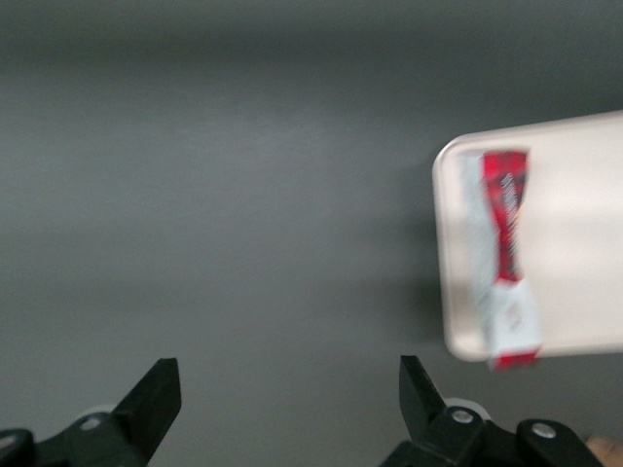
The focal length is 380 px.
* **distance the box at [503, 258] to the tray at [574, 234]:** 135 millimetres
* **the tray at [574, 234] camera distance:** 422 millimetres
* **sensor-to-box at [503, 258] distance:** 354 millimetres
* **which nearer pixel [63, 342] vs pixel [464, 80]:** pixel [464, 80]
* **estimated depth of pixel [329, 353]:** 478 millimetres
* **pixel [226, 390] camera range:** 502 millimetres
